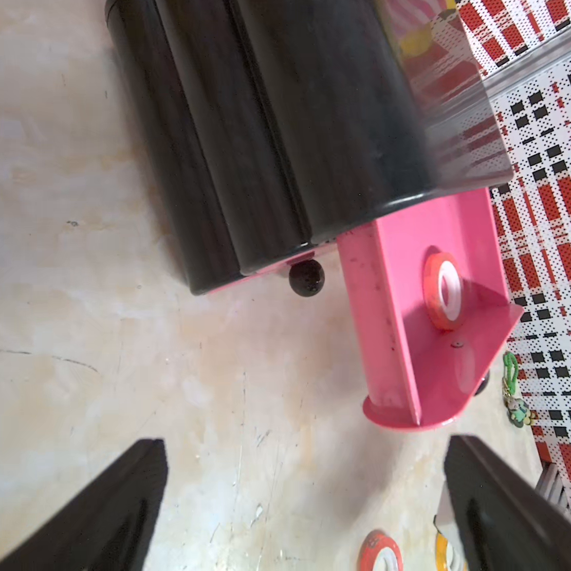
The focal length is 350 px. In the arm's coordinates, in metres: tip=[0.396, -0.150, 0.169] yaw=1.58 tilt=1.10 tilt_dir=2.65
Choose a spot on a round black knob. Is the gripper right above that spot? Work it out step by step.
Round black knob: at (305, 272)
Spot straight below the gripper: (120, 440)
Offset right in the image ≈ 0.109 m
Offset up in the image ≈ 0.115 m
Image right, in the arm's axes = (cos(yaw), sin(yaw)) = (cos(1.58), sin(1.58)) = (-0.009, 1.000)
Image up, in the arm's axes = (-sin(yaw), cos(yaw)) = (-1.000, -0.009)
Move = offset right × image right + offset up × image up = 0.109 × (-0.009, 1.000) + 0.115 × (-1.000, -0.009) = (-0.116, 0.108) m
New position = tip + move = (0.396, -0.150) + (-0.116, 0.108) = (0.280, -0.042) m
Distance to move = √((-0.116)² + 0.108²) = 0.158 m
Lined up (within 0.02 m)? 0.158 ≥ 0.02, so no
